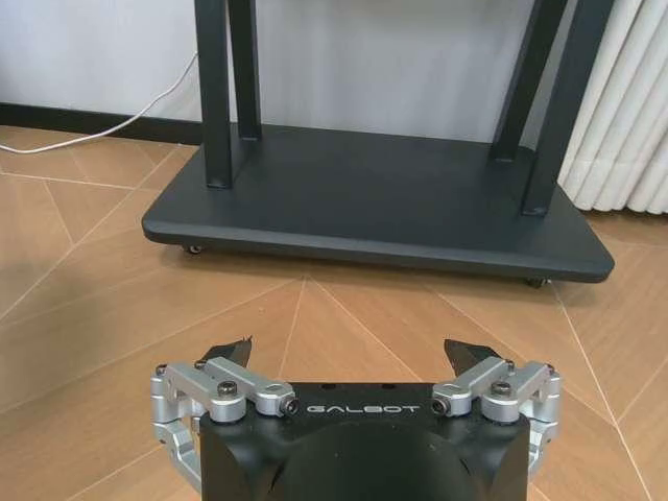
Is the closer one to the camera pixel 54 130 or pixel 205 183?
pixel 205 183

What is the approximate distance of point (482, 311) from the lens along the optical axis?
612 millimetres

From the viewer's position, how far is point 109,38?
903 millimetres

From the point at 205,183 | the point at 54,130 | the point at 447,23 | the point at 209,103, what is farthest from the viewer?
the point at 54,130

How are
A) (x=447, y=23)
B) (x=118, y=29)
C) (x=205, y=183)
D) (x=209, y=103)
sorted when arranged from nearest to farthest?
(x=209, y=103), (x=205, y=183), (x=447, y=23), (x=118, y=29)

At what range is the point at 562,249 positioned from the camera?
0.596m

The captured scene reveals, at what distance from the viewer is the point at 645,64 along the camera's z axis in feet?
2.174

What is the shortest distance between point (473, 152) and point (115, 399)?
77.1 cm

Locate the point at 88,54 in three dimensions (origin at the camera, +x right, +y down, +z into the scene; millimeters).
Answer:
(-552, -459, 933)

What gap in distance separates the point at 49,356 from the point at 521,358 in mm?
609

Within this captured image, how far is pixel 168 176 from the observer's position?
892 millimetres

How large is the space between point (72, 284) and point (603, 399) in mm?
751

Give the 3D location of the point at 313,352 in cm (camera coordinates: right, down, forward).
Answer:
(-2.0, 12.9, 53.9)

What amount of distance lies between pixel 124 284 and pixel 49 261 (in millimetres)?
146

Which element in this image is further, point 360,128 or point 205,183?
point 360,128

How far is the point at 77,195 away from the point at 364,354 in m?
0.667

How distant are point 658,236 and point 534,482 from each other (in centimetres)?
63.8

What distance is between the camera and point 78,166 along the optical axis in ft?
2.995

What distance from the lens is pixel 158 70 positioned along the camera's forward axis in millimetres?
933

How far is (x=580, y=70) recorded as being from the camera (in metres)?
0.566

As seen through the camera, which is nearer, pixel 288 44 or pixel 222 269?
pixel 222 269

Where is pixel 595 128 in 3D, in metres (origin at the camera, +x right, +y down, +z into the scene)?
(0.482, -0.226, 0.732)

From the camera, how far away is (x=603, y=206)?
81.1 centimetres
